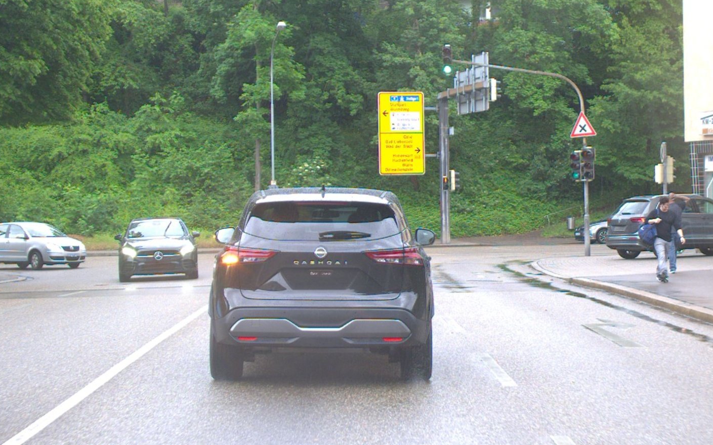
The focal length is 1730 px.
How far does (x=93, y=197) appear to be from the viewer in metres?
77.0

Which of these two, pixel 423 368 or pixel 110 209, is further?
pixel 110 209

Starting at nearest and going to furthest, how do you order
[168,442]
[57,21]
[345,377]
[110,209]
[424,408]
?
[168,442] < [424,408] < [345,377] < [57,21] < [110,209]

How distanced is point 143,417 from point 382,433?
1.90m

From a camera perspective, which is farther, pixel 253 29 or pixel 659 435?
pixel 253 29

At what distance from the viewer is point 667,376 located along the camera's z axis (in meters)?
14.8

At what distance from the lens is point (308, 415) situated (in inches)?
479

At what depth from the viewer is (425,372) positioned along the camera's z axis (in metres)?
13.4

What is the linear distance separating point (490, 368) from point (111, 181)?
2518 inches

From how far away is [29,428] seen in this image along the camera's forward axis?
11.3 metres

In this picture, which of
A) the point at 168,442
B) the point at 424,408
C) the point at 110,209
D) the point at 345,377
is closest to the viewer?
the point at 168,442

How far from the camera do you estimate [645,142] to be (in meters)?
79.0

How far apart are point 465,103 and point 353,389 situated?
64.8 metres

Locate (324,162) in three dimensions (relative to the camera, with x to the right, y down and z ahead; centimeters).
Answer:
(-145, -270, 7877)

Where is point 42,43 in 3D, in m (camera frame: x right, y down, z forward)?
(-7.56, -4.28, 41.85)

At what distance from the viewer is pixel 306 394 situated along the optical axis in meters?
13.3

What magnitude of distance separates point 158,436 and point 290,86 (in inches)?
2584

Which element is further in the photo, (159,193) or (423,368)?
(159,193)

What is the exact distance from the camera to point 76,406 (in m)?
12.5

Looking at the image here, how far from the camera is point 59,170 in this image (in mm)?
78812

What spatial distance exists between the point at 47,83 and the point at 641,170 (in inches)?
1553

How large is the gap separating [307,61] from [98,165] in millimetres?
10480

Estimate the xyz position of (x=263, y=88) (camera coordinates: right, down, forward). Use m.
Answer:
(-4.10, -5.90, 76.85)
